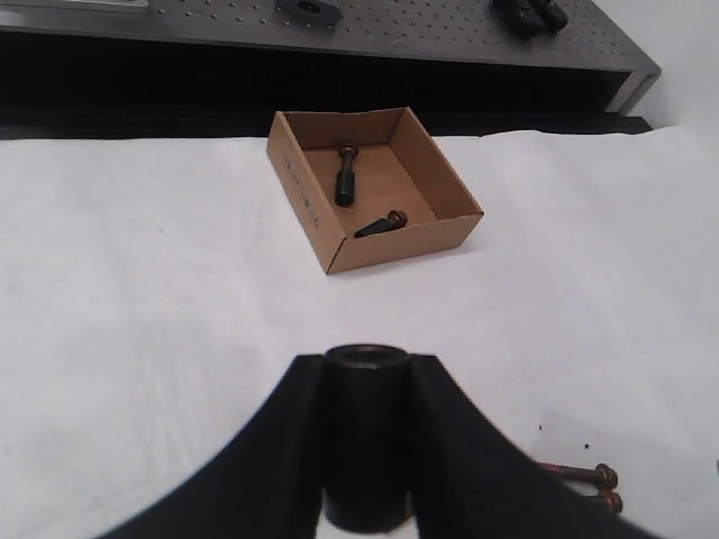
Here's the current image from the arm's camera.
Q1. farther from camera: the cardboard box or the black sleeve?
A1. cardboard box

Q2. Judging by the image, how wide do you think the cardboard box is in centimeters?
A2. 15.8

